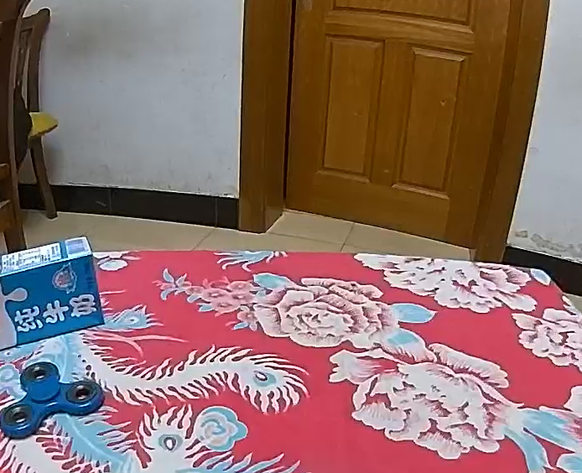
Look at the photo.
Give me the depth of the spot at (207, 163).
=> approximately 196.4 centimetres
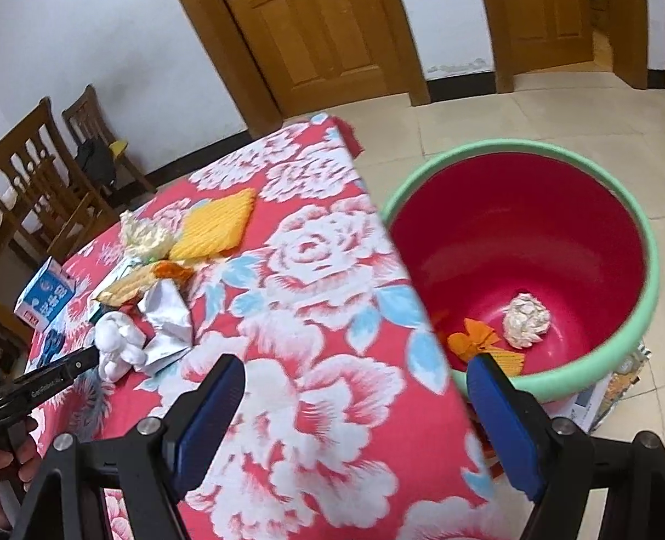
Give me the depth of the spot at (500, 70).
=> approximately 128.8 centimetres
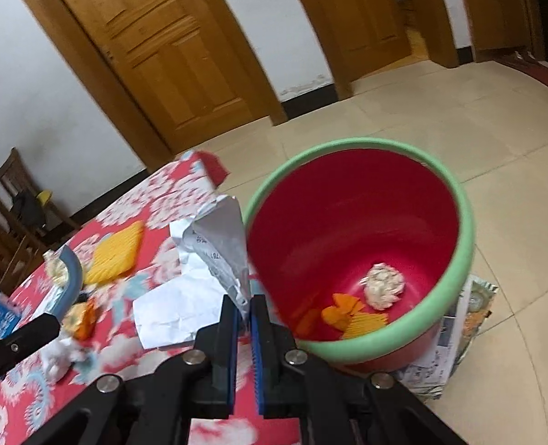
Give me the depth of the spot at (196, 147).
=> approximately 195.8 centimetres
